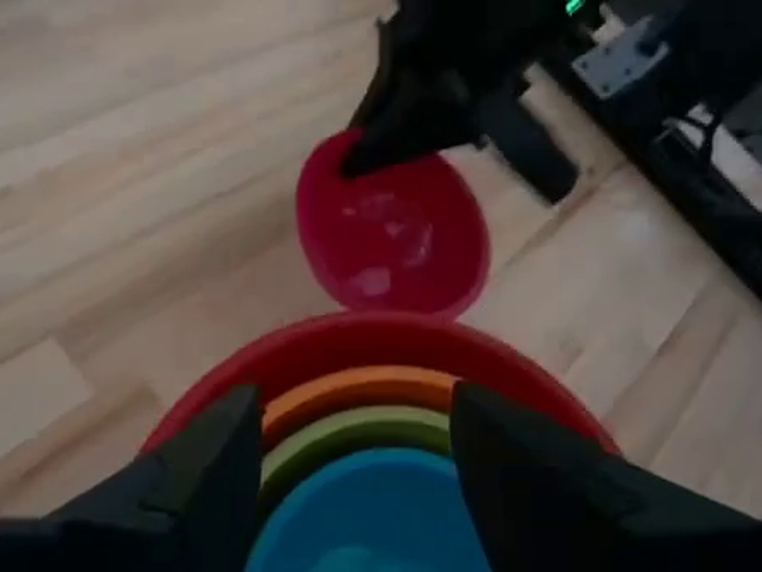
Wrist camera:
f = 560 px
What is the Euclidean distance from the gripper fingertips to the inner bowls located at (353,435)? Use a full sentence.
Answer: The distance separating the inner bowls located at (353,435) from the fingertips is 6.1 in.
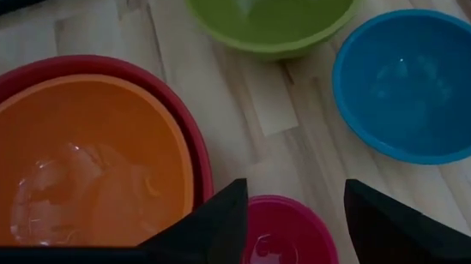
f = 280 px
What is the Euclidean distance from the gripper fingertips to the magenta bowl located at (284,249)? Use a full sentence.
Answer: The distance separating the magenta bowl located at (284,249) from the fingertips is 7.4 in.
